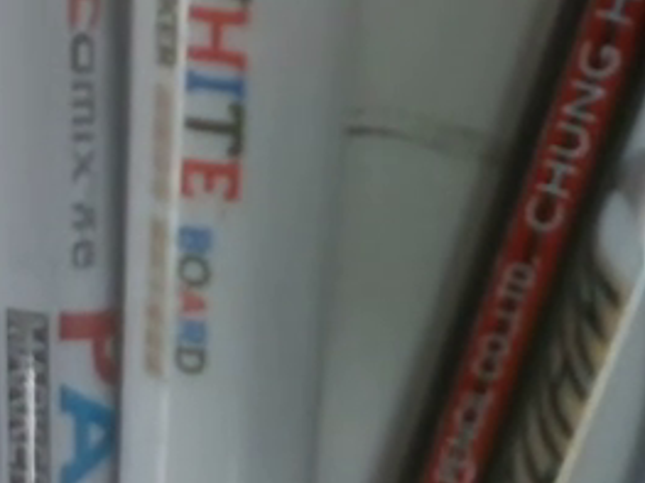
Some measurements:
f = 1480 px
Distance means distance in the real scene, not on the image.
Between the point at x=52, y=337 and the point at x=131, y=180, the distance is 0.014m.
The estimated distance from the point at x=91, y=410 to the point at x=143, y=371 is 0.006m.
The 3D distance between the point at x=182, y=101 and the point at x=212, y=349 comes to 0.020m.
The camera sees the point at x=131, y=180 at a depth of 0.117m.
